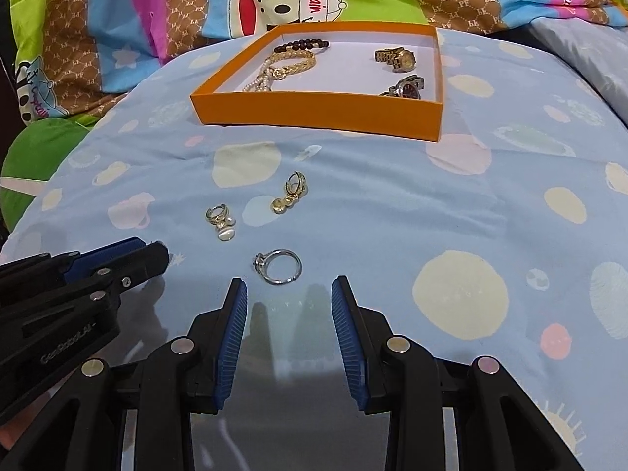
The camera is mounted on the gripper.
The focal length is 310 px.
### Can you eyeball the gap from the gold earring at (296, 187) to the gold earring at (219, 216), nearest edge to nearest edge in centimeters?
About 2.4cm.

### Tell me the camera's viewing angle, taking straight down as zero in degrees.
About 37 deg.

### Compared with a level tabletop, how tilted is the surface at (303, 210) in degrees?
About 0 deg.

